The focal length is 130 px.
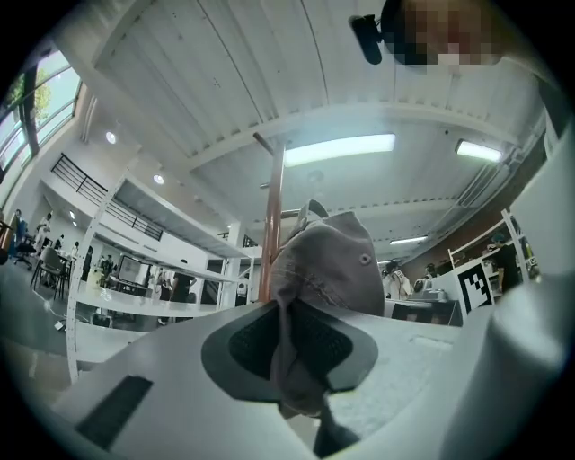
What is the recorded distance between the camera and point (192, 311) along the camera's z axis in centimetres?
106.7

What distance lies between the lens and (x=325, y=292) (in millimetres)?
107

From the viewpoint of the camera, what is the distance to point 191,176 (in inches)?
67.21

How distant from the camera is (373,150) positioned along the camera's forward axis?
1.154 metres

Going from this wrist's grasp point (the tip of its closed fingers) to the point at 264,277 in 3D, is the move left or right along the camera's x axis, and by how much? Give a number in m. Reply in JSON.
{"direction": "left", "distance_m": 0.049}

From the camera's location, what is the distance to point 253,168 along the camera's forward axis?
1.884 m

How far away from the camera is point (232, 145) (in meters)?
1.382

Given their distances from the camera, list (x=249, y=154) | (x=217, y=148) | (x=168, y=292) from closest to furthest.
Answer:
(x=217, y=148) → (x=249, y=154) → (x=168, y=292)

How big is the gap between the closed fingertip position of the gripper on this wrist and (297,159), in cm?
147.1

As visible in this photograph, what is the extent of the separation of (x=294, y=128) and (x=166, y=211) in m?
1.456

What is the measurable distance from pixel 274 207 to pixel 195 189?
2.207 metres

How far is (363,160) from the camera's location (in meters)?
1.672

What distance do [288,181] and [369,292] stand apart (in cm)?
218.8

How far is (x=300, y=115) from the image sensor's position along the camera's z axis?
113.3cm

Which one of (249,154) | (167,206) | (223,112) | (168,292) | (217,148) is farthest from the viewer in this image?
(168,292)

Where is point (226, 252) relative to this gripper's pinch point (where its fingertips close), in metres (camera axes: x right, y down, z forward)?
(-0.983, 0.314, 1.934)

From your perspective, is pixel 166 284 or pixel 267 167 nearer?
pixel 267 167

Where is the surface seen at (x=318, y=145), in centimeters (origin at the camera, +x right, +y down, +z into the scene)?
(29.9, -83.3, 118.7)

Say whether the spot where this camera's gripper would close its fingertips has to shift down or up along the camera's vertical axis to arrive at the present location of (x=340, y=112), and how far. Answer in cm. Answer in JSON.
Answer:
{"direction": "up", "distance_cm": 119.7}

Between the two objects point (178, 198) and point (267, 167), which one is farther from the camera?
point (178, 198)

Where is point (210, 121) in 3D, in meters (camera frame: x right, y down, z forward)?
(-0.911, -1.280, 1.221)

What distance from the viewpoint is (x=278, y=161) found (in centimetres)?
37.3

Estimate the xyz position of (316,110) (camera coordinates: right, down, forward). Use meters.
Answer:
(0.289, -1.211, 1.090)

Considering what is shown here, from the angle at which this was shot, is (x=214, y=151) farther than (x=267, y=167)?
No

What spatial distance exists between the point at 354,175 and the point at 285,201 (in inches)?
51.87

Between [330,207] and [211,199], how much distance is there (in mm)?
2265

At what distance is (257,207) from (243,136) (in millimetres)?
1560
